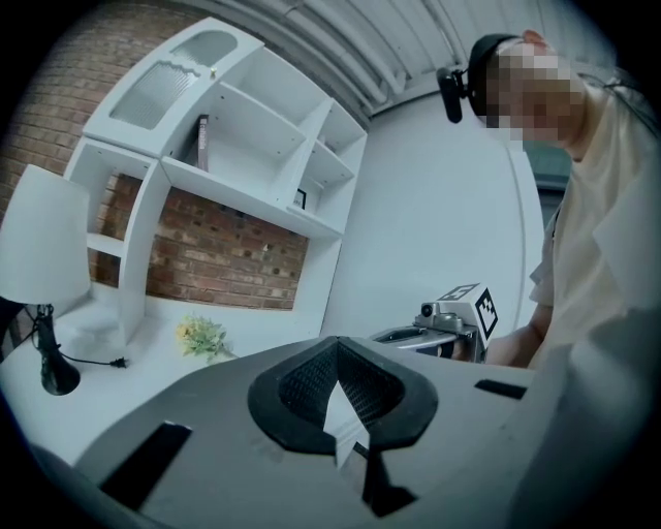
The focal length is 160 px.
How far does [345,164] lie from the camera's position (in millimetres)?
635

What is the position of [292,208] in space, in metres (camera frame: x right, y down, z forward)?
(-0.134, -0.183, 0.497)

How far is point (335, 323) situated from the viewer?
3.351ft

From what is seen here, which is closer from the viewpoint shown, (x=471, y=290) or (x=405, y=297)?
(x=471, y=290)

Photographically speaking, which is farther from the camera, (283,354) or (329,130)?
(329,130)

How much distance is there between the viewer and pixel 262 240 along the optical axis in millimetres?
742

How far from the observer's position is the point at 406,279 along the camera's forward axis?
0.773 meters

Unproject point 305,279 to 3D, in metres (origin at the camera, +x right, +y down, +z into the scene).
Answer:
(-0.148, 0.090, 0.818)

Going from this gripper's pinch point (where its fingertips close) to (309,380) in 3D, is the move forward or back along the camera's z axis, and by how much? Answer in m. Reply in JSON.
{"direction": "back", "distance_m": 0.036}

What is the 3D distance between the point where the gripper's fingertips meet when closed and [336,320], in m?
0.973

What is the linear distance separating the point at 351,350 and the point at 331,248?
65.0 centimetres

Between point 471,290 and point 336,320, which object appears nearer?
point 471,290

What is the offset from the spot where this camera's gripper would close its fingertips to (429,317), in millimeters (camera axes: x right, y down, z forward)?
(128, 25, 84)

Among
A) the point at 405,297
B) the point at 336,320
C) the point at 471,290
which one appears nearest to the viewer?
the point at 471,290

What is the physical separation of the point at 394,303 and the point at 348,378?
78.1 centimetres

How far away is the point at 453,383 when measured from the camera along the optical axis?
43 millimetres

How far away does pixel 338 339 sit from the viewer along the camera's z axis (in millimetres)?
105

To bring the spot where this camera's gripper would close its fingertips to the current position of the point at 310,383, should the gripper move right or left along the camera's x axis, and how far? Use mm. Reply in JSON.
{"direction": "left", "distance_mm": 21}

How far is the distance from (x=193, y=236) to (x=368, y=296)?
93.8cm

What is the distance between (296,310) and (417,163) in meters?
1.171

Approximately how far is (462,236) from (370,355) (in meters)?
0.821

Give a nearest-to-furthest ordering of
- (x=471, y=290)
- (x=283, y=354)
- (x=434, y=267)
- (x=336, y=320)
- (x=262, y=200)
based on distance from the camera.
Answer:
(x=283, y=354) → (x=471, y=290) → (x=262, y=200) → (x=434, y=267) → (x=336, y=320)

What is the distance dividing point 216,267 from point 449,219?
1.141 meters

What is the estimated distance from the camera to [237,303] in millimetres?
679

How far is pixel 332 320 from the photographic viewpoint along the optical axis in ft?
3.429

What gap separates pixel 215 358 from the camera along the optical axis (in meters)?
0.355

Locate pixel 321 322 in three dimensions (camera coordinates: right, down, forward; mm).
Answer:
(-51, 275, 679)
